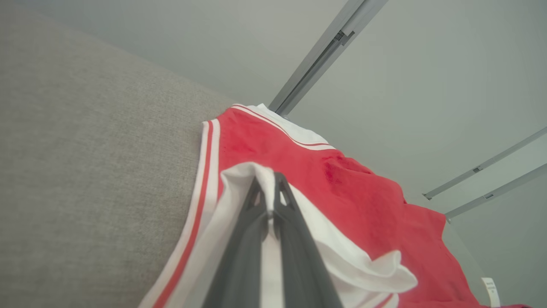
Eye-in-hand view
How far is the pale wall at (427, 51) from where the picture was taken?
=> ~0.488 m
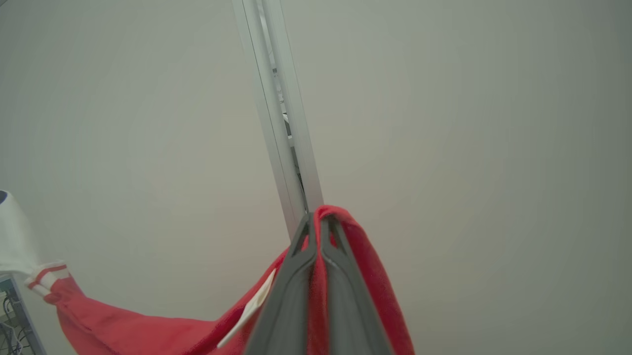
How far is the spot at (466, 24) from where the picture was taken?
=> ~0.294 m
